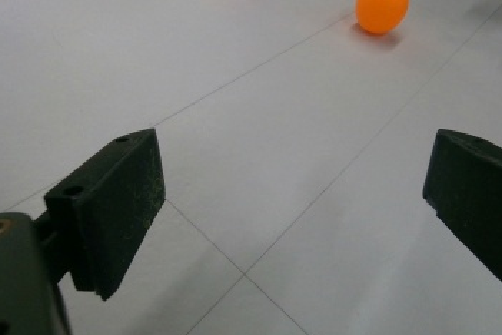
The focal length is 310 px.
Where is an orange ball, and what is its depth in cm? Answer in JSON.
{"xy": [381, 13], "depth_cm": 23.2}
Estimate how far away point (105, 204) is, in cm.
6.7
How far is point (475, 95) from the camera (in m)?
0.225
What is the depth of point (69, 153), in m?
0.149
